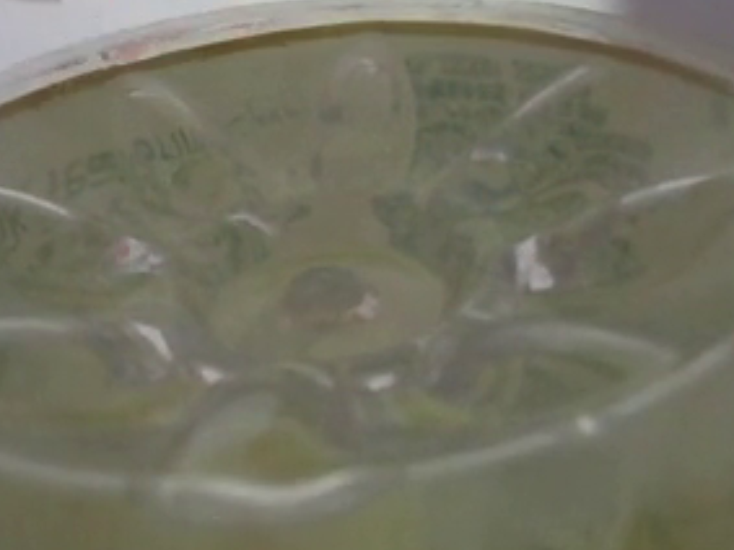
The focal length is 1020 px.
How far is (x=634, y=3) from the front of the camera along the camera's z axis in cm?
30.0

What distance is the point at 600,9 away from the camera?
0.995 feet

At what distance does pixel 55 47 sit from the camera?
0.347 metres

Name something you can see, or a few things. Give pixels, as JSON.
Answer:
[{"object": "clear bottle", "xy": [320, 377]}]

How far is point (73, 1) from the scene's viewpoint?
0.335 metres
